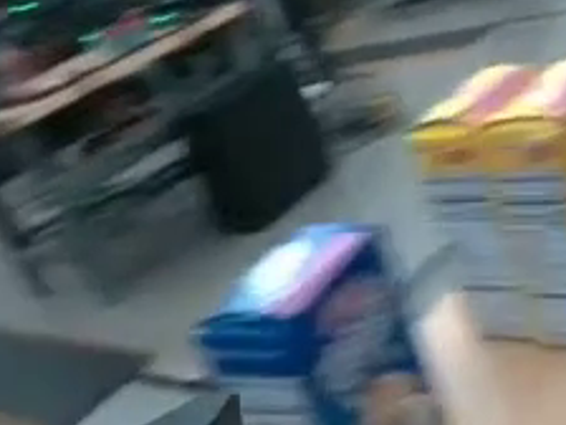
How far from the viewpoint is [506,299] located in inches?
15.81

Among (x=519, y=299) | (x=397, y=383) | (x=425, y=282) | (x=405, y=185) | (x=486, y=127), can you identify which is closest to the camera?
(x=397, y=383)

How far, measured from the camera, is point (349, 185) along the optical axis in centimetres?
373.0

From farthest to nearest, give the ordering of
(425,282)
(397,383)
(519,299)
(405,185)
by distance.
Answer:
(405,185), (425,282), (519,299), (397,383)

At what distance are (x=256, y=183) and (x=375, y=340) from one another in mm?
3337

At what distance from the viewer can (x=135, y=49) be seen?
147.26 inches

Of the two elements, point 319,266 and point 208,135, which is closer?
point 319,266

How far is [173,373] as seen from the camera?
2.752 m

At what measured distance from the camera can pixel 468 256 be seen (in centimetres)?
40.4

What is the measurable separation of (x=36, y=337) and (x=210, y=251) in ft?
2.529

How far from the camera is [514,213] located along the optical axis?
0.371 m

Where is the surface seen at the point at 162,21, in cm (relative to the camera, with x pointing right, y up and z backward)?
(-51.9, 85.7, -396.1)

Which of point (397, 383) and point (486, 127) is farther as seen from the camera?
point (486, 127)

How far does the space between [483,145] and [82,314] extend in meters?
3.306

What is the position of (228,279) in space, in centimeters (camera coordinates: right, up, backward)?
(-19.9, -26.6, -327.5)

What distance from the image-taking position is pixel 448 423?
0.346m

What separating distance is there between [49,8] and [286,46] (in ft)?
3.755

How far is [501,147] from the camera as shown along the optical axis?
0.359 m

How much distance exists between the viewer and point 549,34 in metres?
4.683

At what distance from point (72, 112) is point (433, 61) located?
2.238 metres

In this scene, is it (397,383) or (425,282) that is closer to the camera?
(397,383)

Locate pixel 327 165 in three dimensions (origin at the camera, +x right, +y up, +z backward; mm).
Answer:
(223, 217, -3931)

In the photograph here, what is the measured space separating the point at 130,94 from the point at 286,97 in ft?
2.241
